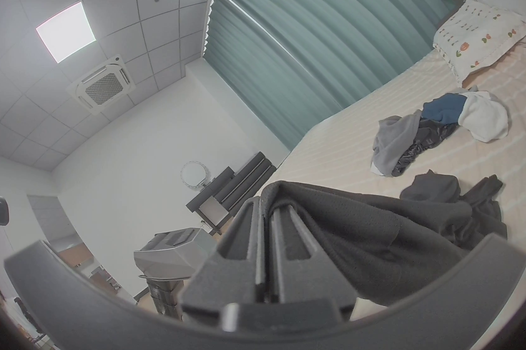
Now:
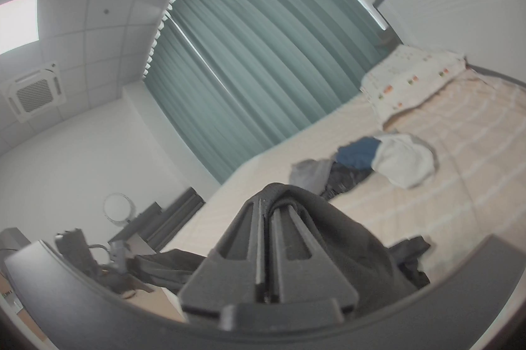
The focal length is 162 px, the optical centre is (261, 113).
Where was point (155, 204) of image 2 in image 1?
[228, 168]
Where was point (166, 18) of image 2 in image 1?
out of view
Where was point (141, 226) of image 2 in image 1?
[215, 190]
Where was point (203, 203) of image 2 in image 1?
[273, 167]
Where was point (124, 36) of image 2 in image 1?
[180, 20]
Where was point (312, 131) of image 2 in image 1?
[385, 91]
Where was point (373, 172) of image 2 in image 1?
[457, 126]
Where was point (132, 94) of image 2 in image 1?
[196, 71]
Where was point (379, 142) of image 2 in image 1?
[464, 97]
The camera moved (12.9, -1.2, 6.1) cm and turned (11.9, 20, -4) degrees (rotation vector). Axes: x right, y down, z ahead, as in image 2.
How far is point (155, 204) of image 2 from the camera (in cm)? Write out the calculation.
Same point in image 1: (228, 168)
Lens distortion: too large to triangulate
Estimated depth ~ 204.1 cm
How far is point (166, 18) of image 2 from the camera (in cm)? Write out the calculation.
Same point in image 1: out of view, so can't triangulate
Estimated depth ~ 206.9 cm
